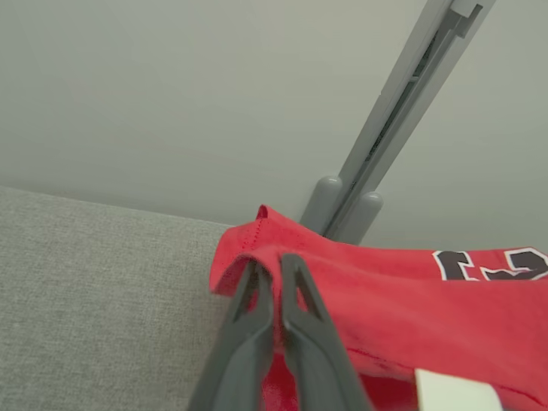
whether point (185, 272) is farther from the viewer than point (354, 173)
nope

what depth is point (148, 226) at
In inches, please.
about 9.2 inches

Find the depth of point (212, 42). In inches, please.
about 17.2 inches

